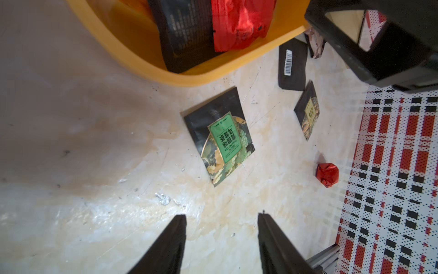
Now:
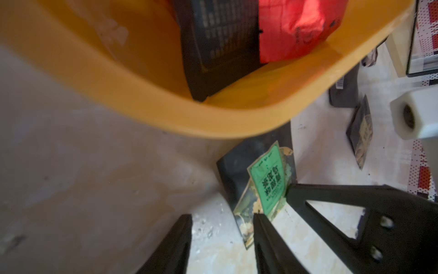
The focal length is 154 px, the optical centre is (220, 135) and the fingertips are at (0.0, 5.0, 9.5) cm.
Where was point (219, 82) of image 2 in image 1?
[185, 64]
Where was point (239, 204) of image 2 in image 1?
[203, 150]
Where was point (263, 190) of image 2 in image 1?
[221, 142]
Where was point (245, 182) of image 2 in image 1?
[206, 135]
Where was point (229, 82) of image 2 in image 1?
[195, 63]
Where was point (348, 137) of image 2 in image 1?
[296, 114]
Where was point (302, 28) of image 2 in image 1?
[239, 30]
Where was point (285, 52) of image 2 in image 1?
[230, 45]
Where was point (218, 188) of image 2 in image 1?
[188, 138]
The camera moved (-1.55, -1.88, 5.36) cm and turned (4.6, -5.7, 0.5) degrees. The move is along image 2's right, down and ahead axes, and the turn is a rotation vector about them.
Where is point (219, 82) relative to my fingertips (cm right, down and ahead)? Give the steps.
Same point in image 1: (185, 64)
Lens distortion: small
Without the rotation = (185, 64) rotated by (-4.6, 5.7, -0.5) degrees = (201, 80)
Disparity in x = 201 − 219 = -18 px
Pixels from centre = 201 − 220 = -19 px
Depth = (focal length × move right − pixels from centre × move ahead) / disparity = (154 × (-1.55) − (-19) × 5.36) / (-18) = (-238.7 − (-101.84)) / (-18) = -136.86 / (-18) = 7.6 cm
Right of the camera ≈ -0.1 cm
Down from the camera ≈ -2.4 cm
Offset = (right, down, depth) − fingertips = (-0.1, -2.4, 7.6) − (0.0, 5.0, 9.5) = (-0.1, -7.4, -1.9) cm
Between the fingers? no
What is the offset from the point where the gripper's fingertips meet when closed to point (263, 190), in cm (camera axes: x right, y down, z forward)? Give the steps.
Same point in image 1: (221, 142)
Lens distortion: small, but non-square pixels can throw off triangulation
Estimated depth ≈ 12.7 cm
Right of the camera ≈ 3.5 cm
Down from the camera ≈ 4.2 cm
Offset = (right, down, depth) − fingertips = (3.5, 4.2, 12.7) − (0.0, 5.0, 9.5) = (3.5, -0.8, 3.2) cm
Between the fingers? no
